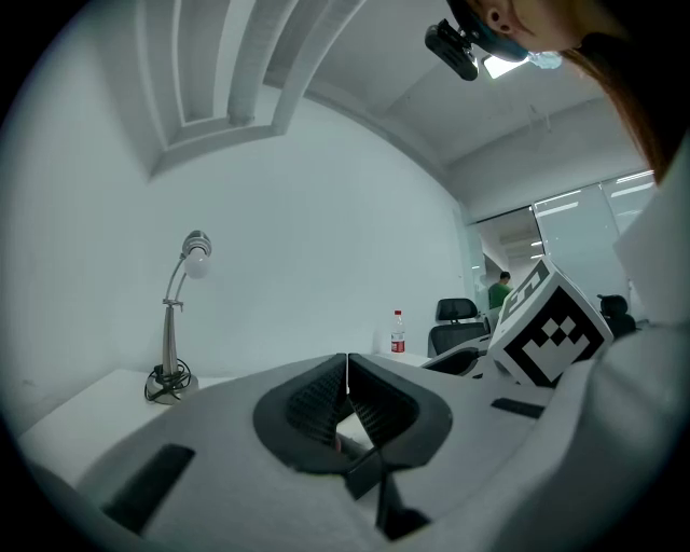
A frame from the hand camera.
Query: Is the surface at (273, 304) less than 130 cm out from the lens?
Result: Yes.
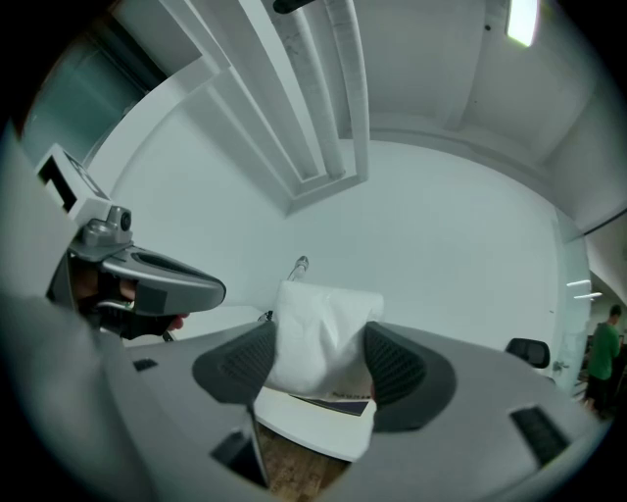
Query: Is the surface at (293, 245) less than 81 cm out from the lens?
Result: No.
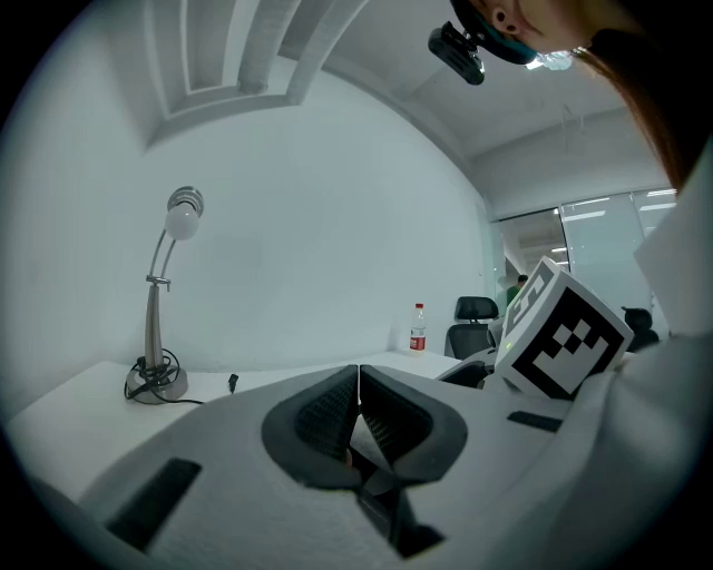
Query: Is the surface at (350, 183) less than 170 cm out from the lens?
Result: Yes.
